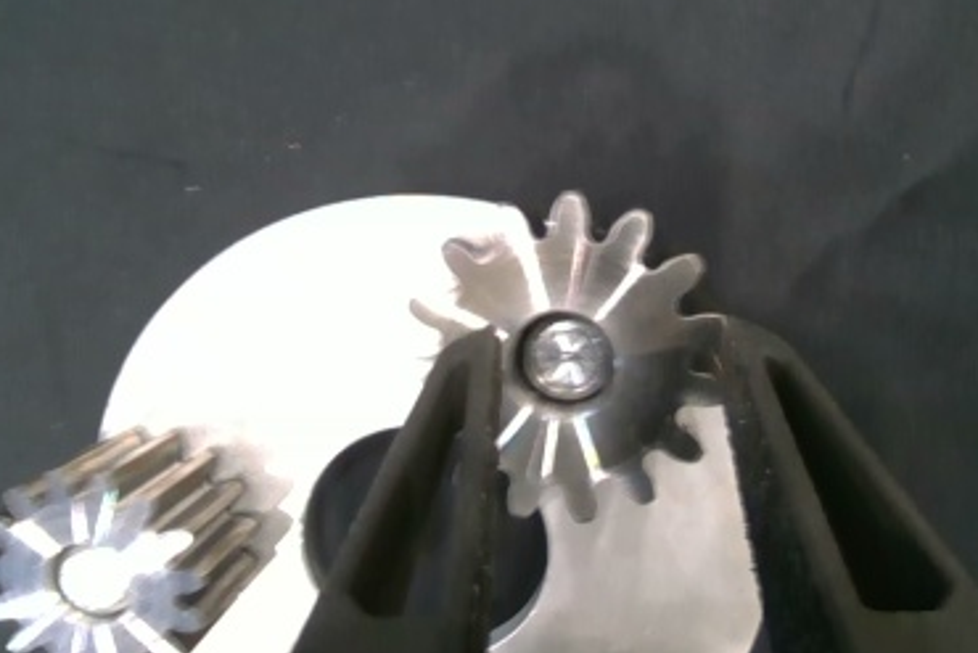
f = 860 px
1. Looking at the gripper camera image, is the smaller gear near column 125, row 564 wider than 6.9cm? Write 1 for yes and 0 for no.
0
2. Which side of the image would the thick silver metal larger gear near column 572, row 297 move toward on its way to the smaller gear near column 125, row 564, the left or the right?
left
3. On the screen, to get to the thick silver metal larger gear near column 572, row 297, which vertical direction does the smaller gear near column 125, row 564 need to take?
up
